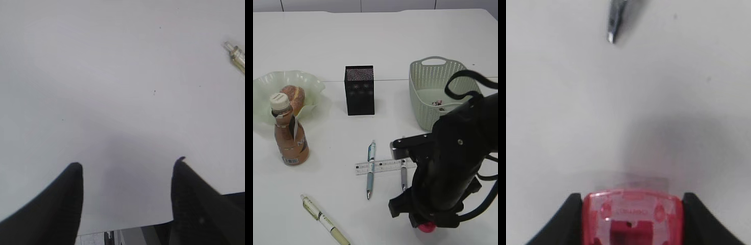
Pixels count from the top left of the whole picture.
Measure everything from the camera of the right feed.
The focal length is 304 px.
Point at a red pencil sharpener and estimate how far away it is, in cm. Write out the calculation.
Pixel: (631, 239)
Edges: (582, 243), (681, 243)
Span in pixels = 681 − 582 = 99 px
Actual span ≈ 3.3 cm
Distance from the camera = focal length × actual span ÷ span in pixels = 304 × 3.3 ÷ 99 = 10.1 cm
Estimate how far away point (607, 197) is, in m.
0.103
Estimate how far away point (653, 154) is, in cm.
13.6
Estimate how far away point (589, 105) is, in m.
0.131
